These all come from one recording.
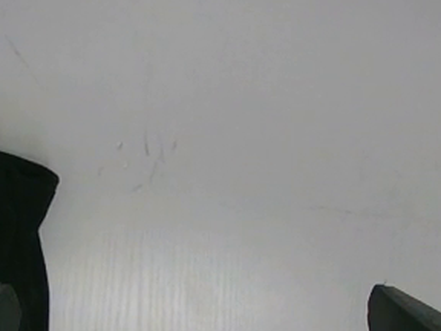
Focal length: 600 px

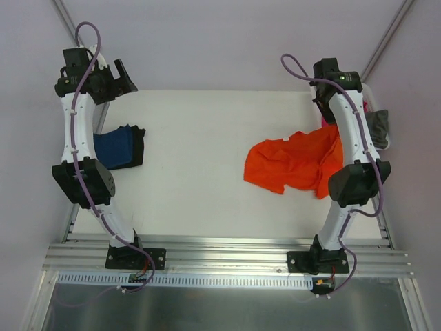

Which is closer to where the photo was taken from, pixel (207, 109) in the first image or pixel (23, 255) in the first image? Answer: Pixel (23, 255) in the first image is closest.
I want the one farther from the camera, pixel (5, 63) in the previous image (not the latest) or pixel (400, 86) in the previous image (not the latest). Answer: Looks like pixel (400, 86) in the previous image (not the latest).
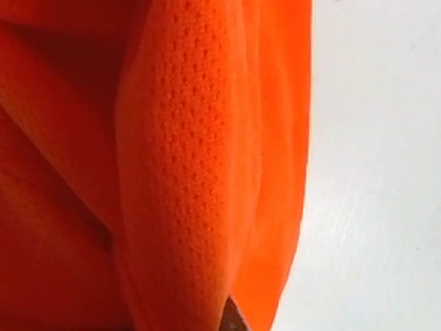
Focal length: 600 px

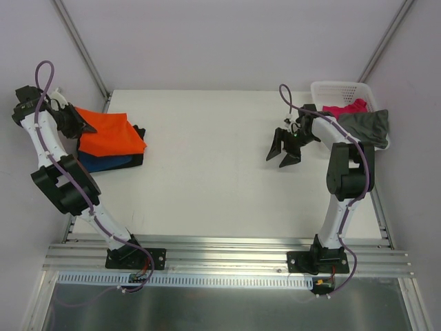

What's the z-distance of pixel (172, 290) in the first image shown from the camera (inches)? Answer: 16.8 inches or so.
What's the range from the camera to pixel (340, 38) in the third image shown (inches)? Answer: Maybe 15.8 inches.
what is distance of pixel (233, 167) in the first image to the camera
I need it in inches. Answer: The camera is 17.8 inches from pixel (233, 167) in the first image.
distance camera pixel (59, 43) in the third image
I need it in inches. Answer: Approximately 3.8 inches.
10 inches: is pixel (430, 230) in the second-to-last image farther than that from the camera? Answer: Yep.
